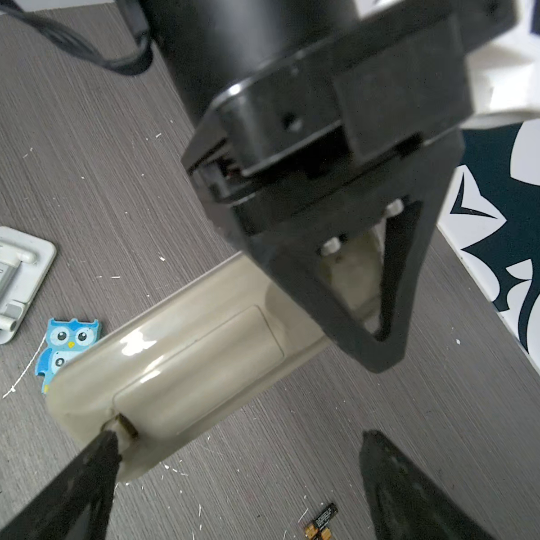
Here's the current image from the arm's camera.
* **the remote control @ (186, 356) lateral side:** Left
* **finger alignment to the batteries @ (321, 519):** 88mm right, then 283mm down
